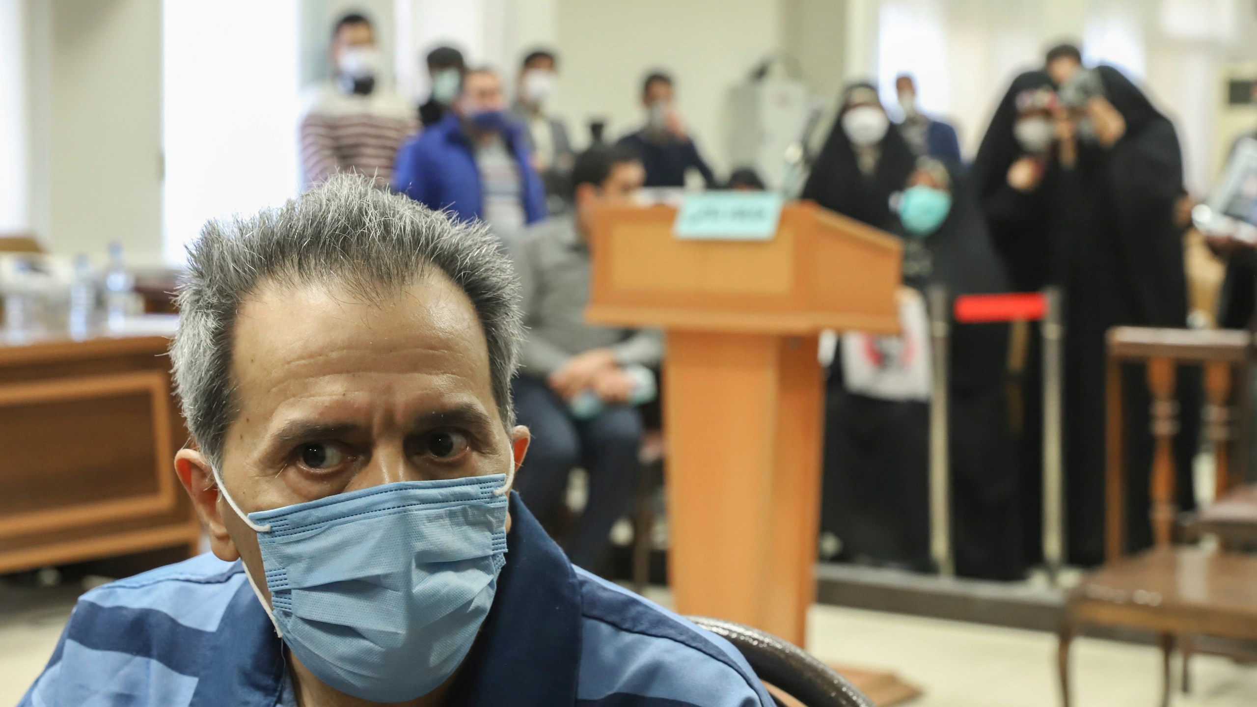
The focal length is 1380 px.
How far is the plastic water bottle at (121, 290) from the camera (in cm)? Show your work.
Opposite edges: (114, 241), (121, 326)
True size ≈ 34.6 cm
Size in the image = √((121 - 114)² + (326 - 241)²) = 85 px
Distance from the camera = focal length · true size / size in the image = 1380 · 34.6 / 85 = 561.7 cm
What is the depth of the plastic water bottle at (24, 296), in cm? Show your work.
Opposite edges: (22, 254), (22, 339)
True size ≈ 30.9 cm
Size in the image = 339 - 254 = 85 px
Distance from the camera = focal length · true size / size in the image = 1380 · 30.9 / 85 = 501.7 cm
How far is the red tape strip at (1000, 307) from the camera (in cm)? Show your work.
Opposite edges: (953, 308), (1047, 305)
True size ≈ 35.9 cm
Size in the image = √((1047 - 953)² + (308 - 305)²) = 94 px
Distance from the camera = focal length · true size / size in the image = 1380 · 35.9 / 94 = 527.0 cm
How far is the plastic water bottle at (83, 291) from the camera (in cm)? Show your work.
Opposite edges: (83, 255), (81, 339)
True size ≈ 30.5 cm
Size in the image = √((83 - 81)² + (339 - 255)²) = 84 px
Distance from the camera = focal length · true size / size in the image = 1380 · 30.5 / 84 = 501.1 cm
